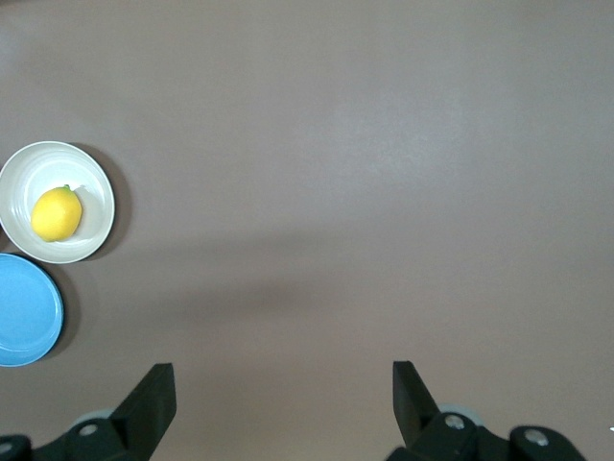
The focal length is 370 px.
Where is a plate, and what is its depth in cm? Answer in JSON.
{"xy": [45, 165], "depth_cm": 60.2}
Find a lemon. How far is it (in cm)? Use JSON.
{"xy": [56, 211], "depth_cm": 55.9}
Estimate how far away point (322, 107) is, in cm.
58.3
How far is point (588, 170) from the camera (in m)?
0.575
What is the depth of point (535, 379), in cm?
61.8
